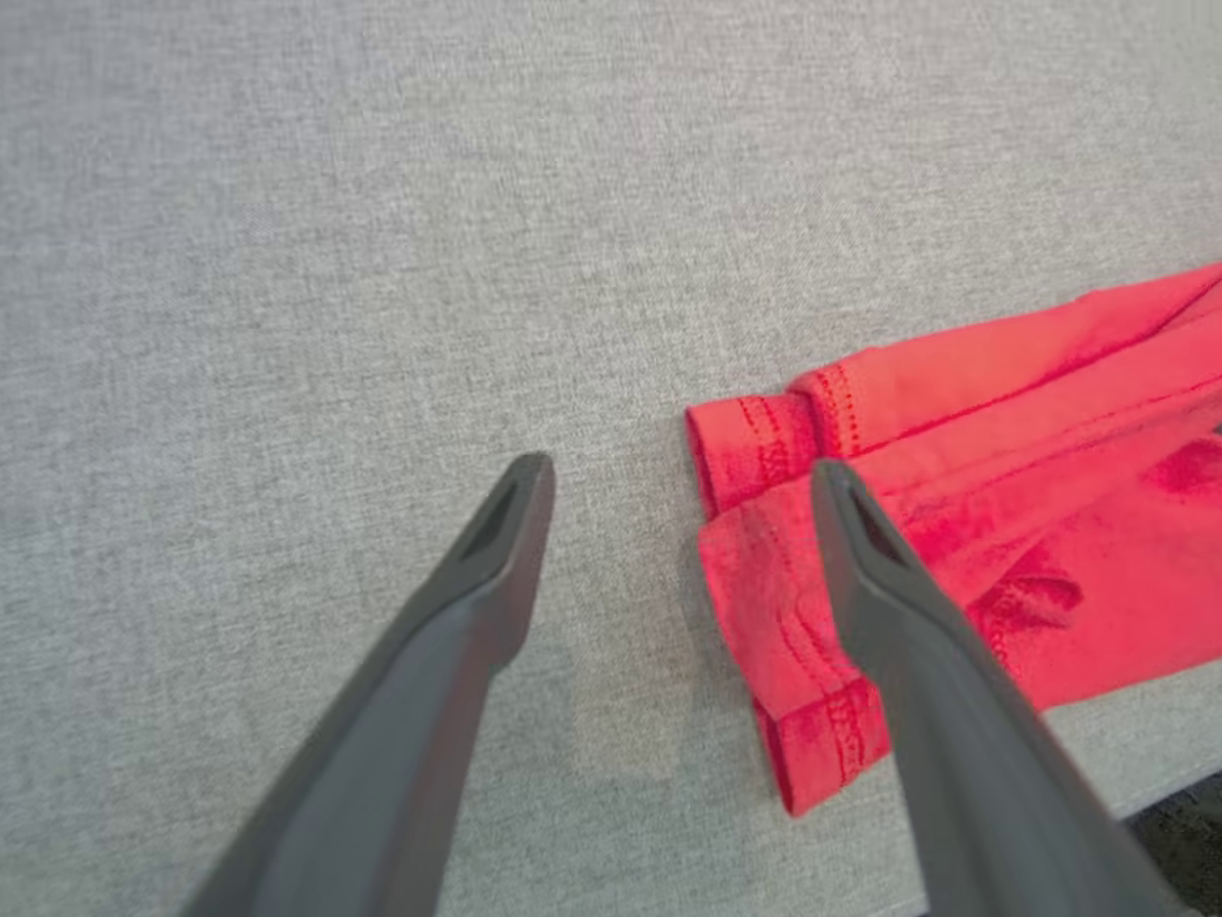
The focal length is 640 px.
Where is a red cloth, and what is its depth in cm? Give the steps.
Pixel: (1136, 541)
Endpoints: (1079, 299), (1207, 660)
Span in pixels = sqrt((1207 - 1079)**2 + (660 - 299)**2) = 383 px
True span ~ 10.4 cm
Depth = focal length * true span / span in pixels = 640 * 10.4 / 383 = 17.4 cm
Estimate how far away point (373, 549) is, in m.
0.136
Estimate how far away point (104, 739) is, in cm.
12.1
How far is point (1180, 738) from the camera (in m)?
0.179
